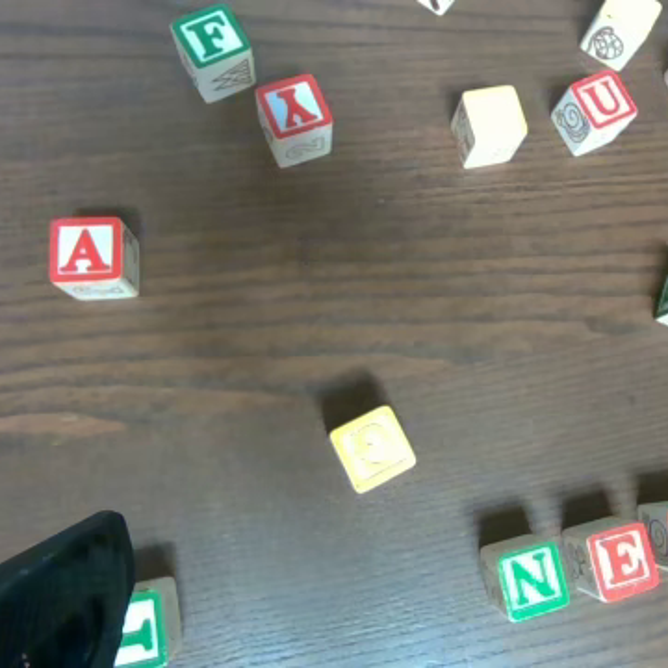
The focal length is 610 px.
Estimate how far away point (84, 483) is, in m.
0.28
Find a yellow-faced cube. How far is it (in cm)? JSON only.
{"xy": [373, 451], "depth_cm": 27.0}
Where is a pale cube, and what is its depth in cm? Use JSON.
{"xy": [592, 114], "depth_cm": 32.5}
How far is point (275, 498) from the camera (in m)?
0.29
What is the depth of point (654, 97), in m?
0.37
